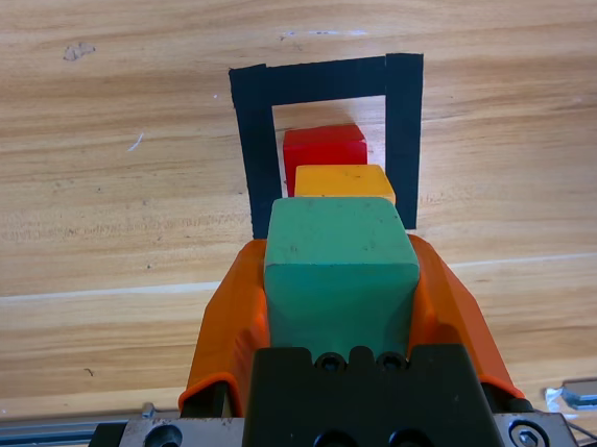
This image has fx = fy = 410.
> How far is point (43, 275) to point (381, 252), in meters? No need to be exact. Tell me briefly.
Straight-line distance, point (43, 275) to point (381, 252): 0.25 m.
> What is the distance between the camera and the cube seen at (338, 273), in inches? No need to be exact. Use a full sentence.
The distance between the lens and the cube seen at (338, 273) is 4 in.
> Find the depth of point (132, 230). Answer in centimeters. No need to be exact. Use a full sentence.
The camera sees point (132, 230) at a depth of 26 cm.
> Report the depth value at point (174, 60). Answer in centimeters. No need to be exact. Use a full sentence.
From where the picture was taken, point (174, 60) is about 22 cm away.
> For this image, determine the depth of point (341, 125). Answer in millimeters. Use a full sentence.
From where the picture was taken, point (341, 125) is about 230 mm away.
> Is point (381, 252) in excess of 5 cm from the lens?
Yes
